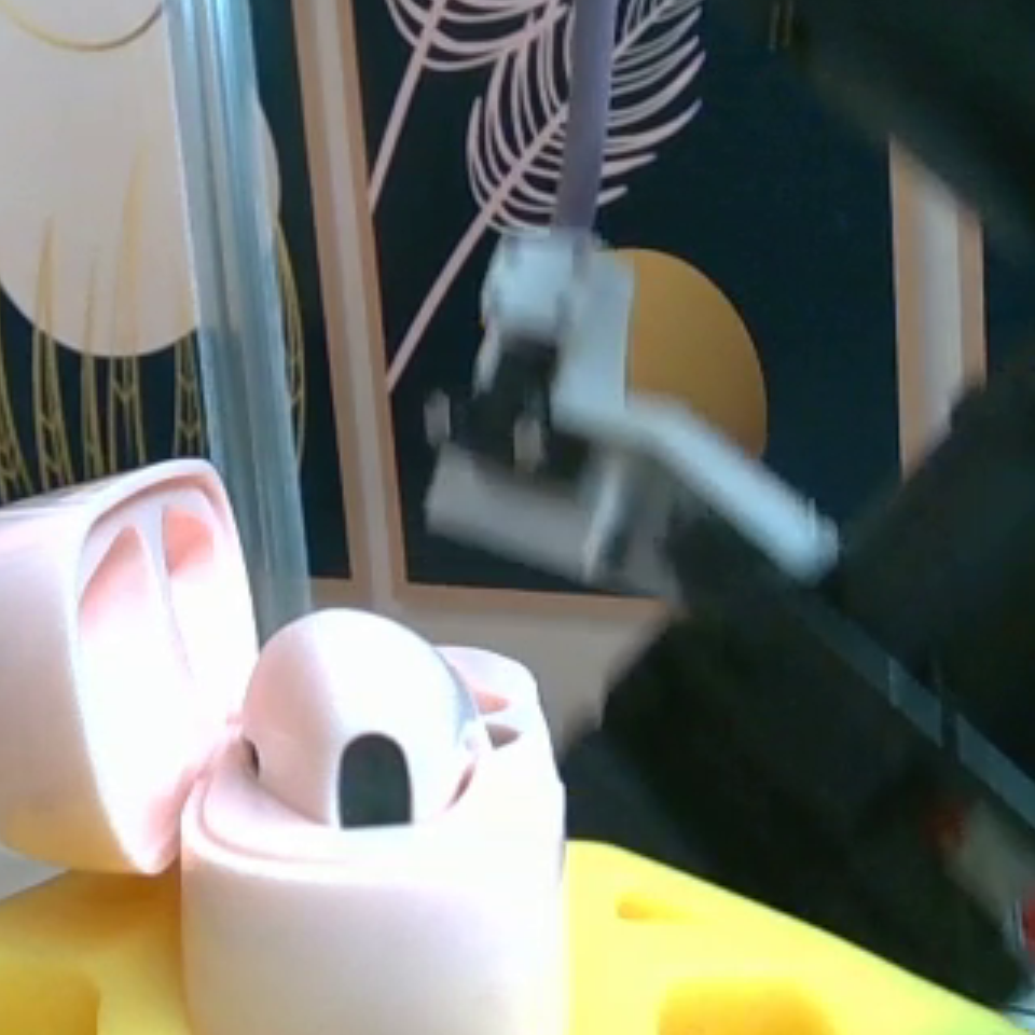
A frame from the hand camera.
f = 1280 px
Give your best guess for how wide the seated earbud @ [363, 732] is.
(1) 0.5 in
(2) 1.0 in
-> 1
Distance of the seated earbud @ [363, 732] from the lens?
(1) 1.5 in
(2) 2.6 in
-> 2
